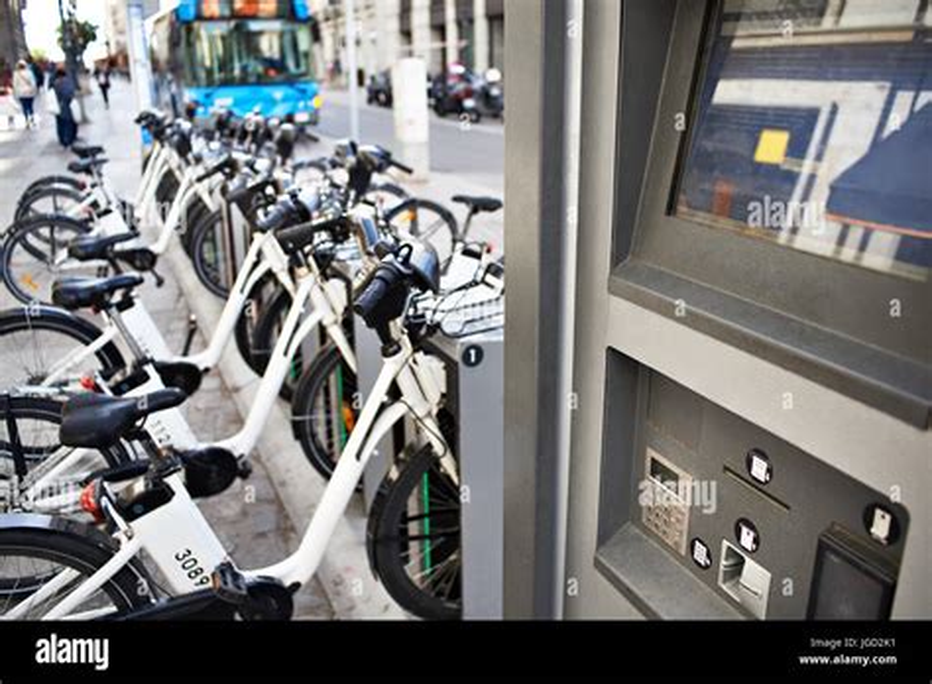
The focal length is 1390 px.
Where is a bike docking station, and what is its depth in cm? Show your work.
Position in the image: (465, 437)
Edge pixels: (453, 268), (480, 618)
Apparent span = √((480 − 453)² + (618 − 268)²) = 351 px
Real span ≈ 82.3 cm
Distance from the camera = focal length × real span / apparent span = 1390 × 82.3 / 351 = 325.9 cm
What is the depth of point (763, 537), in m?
2.39
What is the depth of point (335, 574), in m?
3.73
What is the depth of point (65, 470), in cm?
349.9
